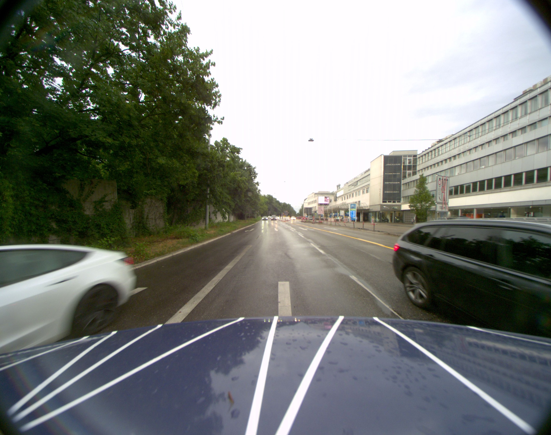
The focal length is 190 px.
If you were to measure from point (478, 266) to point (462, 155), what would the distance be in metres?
50.7

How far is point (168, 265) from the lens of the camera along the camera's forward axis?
24.0 ft

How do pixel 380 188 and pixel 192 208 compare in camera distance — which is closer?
pixel 192 208

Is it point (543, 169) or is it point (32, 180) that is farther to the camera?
point (543, 169)

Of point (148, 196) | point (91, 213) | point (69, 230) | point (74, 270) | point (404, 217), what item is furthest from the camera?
point (404, 217)

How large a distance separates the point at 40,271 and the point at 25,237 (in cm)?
620

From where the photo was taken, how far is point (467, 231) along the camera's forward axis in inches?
111

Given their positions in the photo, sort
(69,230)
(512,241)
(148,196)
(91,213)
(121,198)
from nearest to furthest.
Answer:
1. (512,241)
2. (69,230)
3. (91,213)
4. (121,198)
5. (148,196)

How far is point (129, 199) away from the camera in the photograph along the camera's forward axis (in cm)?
1080

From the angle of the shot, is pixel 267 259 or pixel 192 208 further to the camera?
pixel 192 208

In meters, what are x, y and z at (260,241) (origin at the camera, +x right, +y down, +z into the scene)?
(-1.09, 1.47, 13.01)

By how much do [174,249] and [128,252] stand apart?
182 cm

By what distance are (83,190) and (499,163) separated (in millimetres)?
43036

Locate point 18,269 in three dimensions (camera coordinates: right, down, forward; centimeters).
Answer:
(-311, 59, 232)

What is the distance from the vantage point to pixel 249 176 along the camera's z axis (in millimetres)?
40685

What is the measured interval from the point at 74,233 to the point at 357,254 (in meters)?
11.3

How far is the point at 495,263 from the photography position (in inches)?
95.3

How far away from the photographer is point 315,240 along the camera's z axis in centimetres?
1277

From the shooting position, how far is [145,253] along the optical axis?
832cm

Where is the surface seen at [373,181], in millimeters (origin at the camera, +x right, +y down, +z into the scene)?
(29764, -11706, 59676)

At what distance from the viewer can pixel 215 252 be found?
9677 mm

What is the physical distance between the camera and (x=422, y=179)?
3832 cm

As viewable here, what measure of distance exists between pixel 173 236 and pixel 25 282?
11172 millimetres
